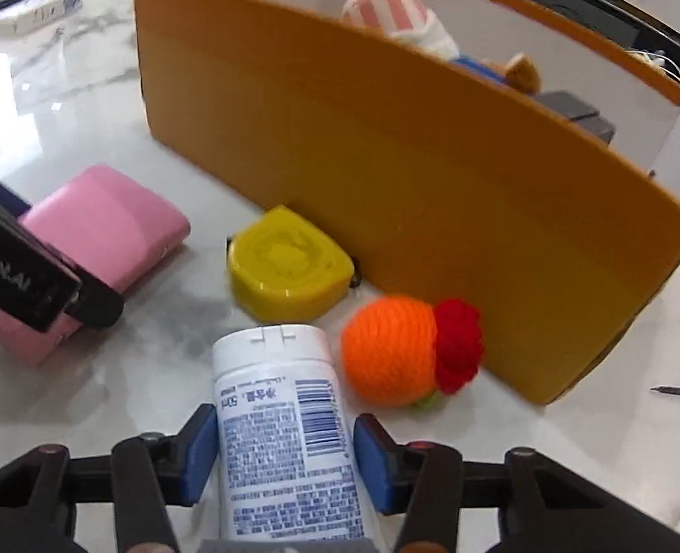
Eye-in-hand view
[INFO] the point at (62, 99) z distance from camera: 12.4 inches
[INFO] d(the point at (309, 397), the white carton @ (35, 13)): 24.6 inches
[INFO] measured depth of the white carton @ (35, 13): 17.3 inches
[INFO] 3D dist the white bottle @ (284, 425) to the point at (62, 99): 13.6 inches
[INFO] the point at (290, 61) to the point at (615, 468) dist: 9.2 inches
[INFO] the white bottle @ (284, 425) camera distance: 4.7 inches
[INFO] the point at (480, 432)–the point at (620, 279) distance: 3.5 inches
